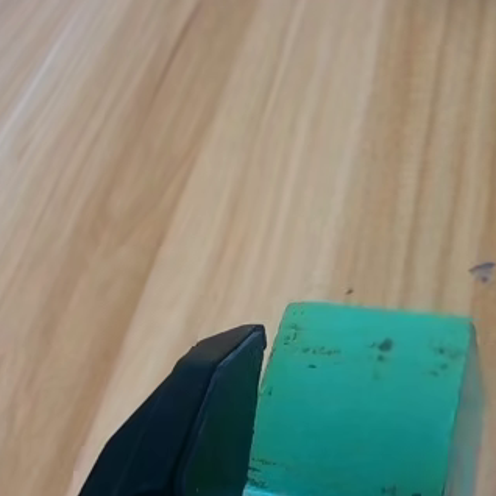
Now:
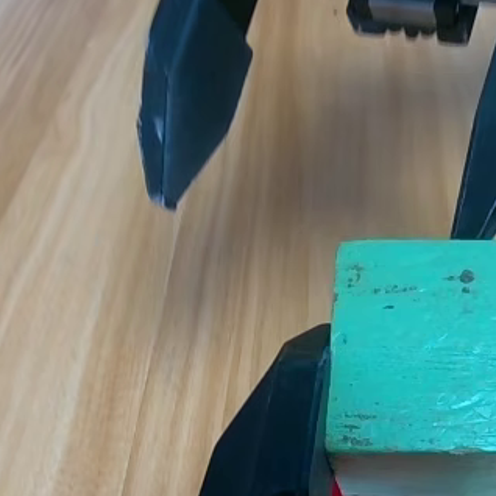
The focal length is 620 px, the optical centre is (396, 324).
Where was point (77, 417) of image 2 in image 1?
[373, 73]
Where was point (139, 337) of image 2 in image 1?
[426, 14]
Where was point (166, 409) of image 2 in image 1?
[457, 68]
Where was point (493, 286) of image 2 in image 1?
moved
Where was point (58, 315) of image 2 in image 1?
out of view
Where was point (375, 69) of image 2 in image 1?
out of view
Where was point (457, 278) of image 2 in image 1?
moved
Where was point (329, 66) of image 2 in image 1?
out of view
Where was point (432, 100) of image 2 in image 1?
out of view
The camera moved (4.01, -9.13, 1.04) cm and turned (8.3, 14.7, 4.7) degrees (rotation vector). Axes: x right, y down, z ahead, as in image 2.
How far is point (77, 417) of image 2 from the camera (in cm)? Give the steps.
In image 1: (373, 73)
Lens distortion: small
With the camera's turn undone = (373, 73) rotated by (-8.3, -14.7, -4.7) degrees = (196, 173)
Parallax in y = 173 − 417 = -244 px
Pixels from centre = 173 − 324 = -151 px
Depth = (focal length × move down − pixels from centre × move ahead) / parallax = (620 × (-9.13) − (-151) × 1.04) / (-244) = (-5660.6 − (-157.04)) / (-244) = -5503.56 / (-244) = 22.6 cm
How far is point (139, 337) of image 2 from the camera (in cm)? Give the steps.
In image 1: (426, 14)
Lens distortion: small
With the camera's turn undone = (426, 14) rotated by (-8.3, -14.7, -4.7) degrees = (247, 119)
Parallax in y = 119 − 337 = -218 px
Pixels from centre = 119 − 324 = -205 px
Depth = (focal length × move down − pixels from centre × move ahead) / parallax = (620 × (-9.13) − (-205) × 1.04) / (-218) = (-5660.6 − (-213.2)) / (-218) = -5447.4 / (-218) = 25.0 cm
